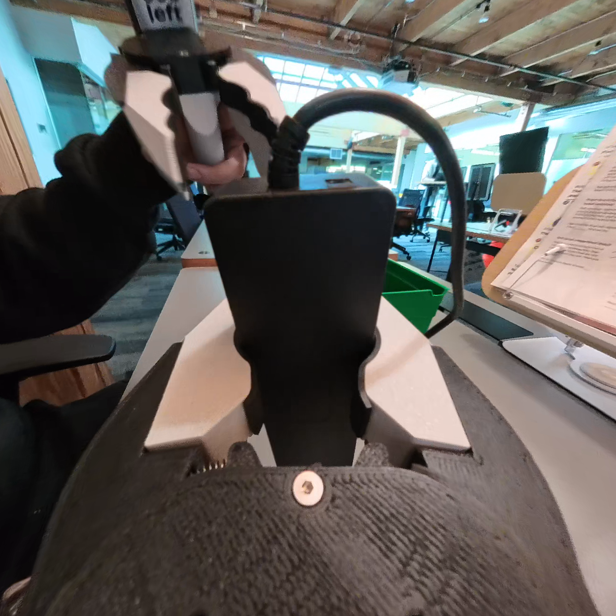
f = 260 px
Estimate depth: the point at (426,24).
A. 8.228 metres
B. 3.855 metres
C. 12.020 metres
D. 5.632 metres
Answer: B. 3.855 metres
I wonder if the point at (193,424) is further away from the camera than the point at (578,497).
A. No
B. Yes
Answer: A. No
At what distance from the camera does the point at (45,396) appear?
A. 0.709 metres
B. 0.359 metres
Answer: A. 0.709 metres
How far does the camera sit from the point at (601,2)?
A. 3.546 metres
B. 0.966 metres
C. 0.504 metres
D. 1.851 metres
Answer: A. 3.546 metres
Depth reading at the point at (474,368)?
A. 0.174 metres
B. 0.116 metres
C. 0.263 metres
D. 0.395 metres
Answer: D. 0.395 metres
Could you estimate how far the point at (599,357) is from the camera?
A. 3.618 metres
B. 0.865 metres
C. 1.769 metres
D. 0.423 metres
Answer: D. 0.423 metres
